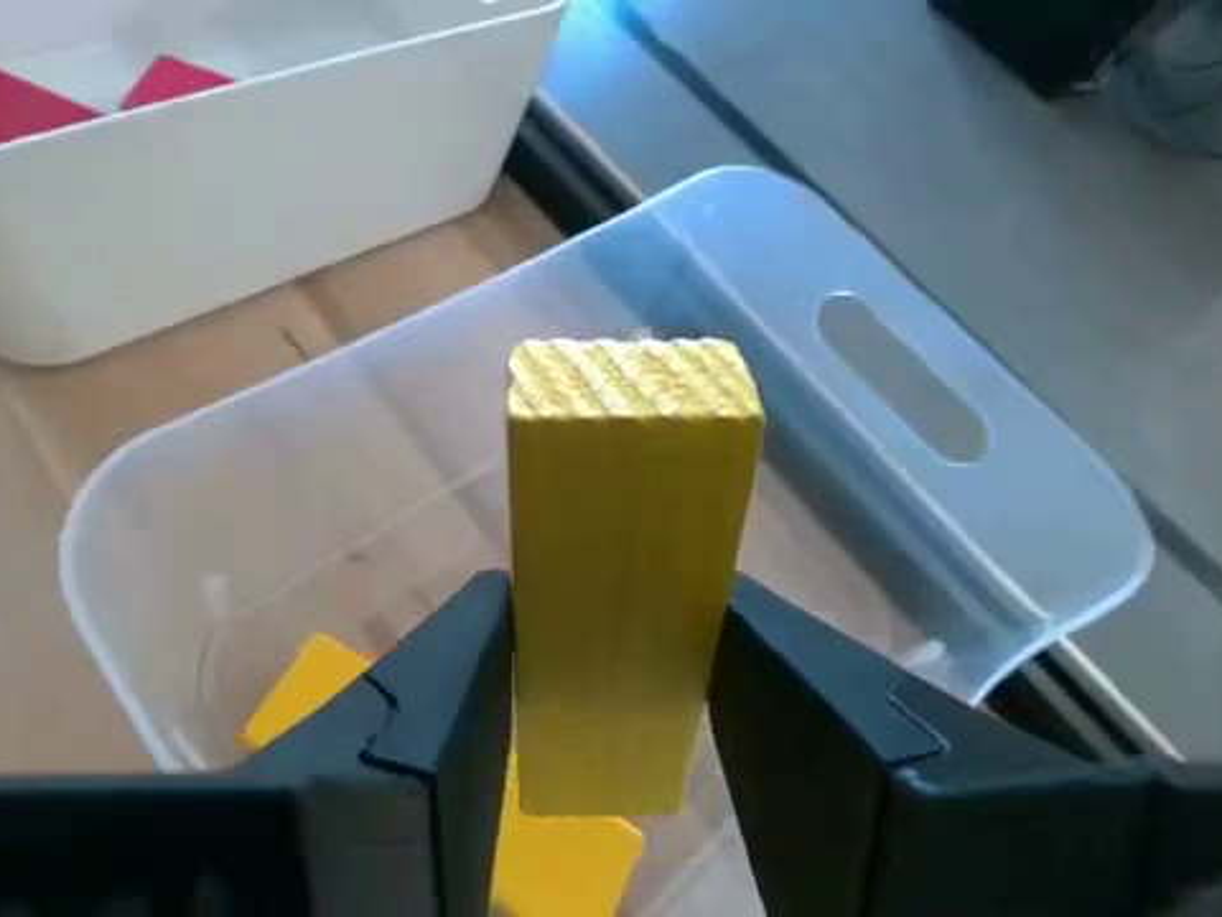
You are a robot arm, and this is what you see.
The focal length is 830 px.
For my lab report, what is the width of the yellow block located at (x=635, y=416)?
23 millimeters
Along the viewing direction, how far away is the yellow block located at (x=635, y=416)?
74 millimeters
